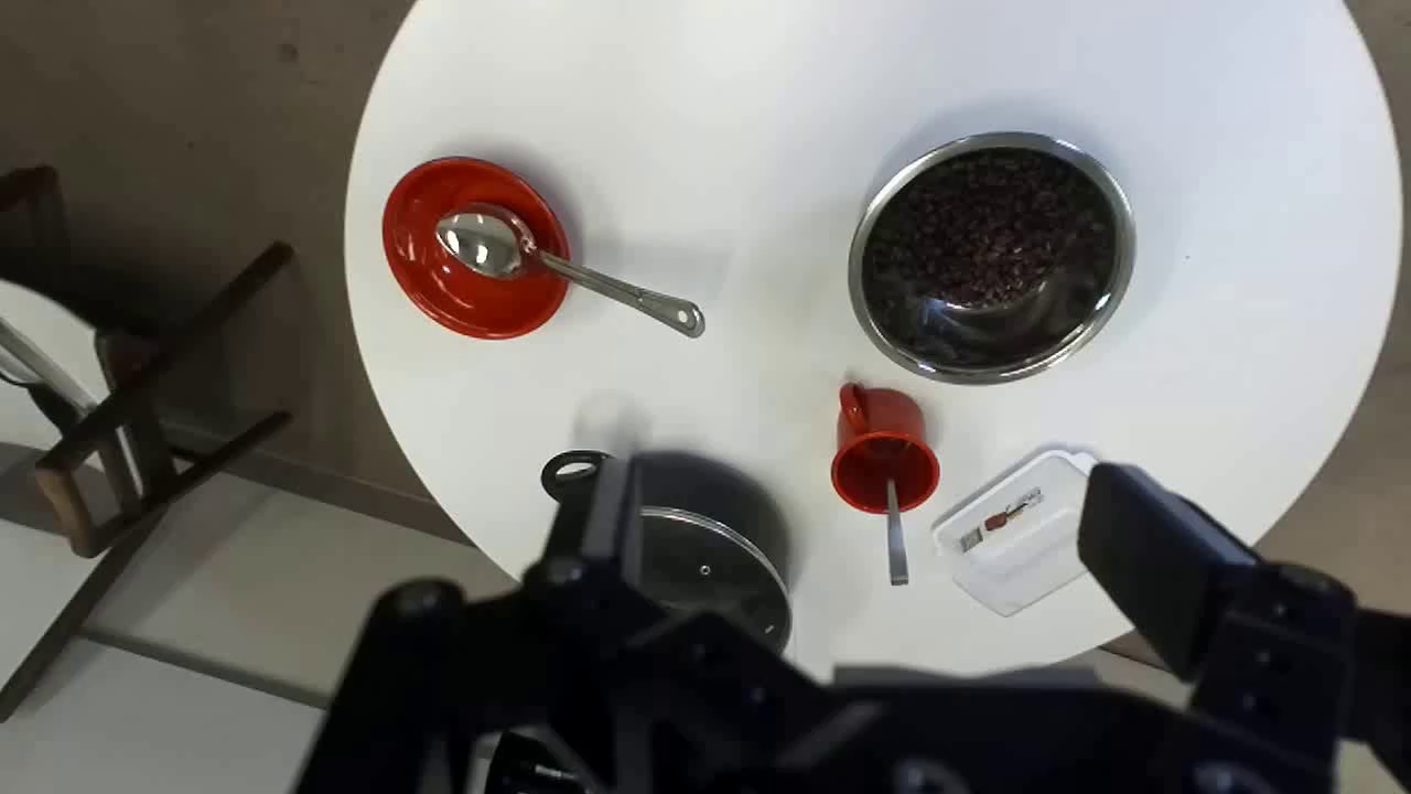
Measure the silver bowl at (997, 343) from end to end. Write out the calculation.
Real size ≈ 20.1 cm
Edges: (850, 258), (1133, 258)
Apparent size = 1133 - 850 = 283 px
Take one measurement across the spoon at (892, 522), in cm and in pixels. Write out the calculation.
Real size ≈ 9.8 cm
Edges: (888, 479), (900, 585)
Apparent size = √((900 - 888)² + (585 - 479)²) = 107 px
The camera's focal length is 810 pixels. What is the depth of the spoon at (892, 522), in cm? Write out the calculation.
Depth = focal length · real size / apparent size = 810 · 9.8 / 107 = 74.2 cm
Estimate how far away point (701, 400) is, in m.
0.794
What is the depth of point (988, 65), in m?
0.595
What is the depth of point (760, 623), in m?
0.799
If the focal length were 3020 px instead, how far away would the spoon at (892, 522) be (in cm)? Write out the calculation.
Depth = focal length · real size / apparent size = 3020 · 9.8 / 107 = 276.6 cm
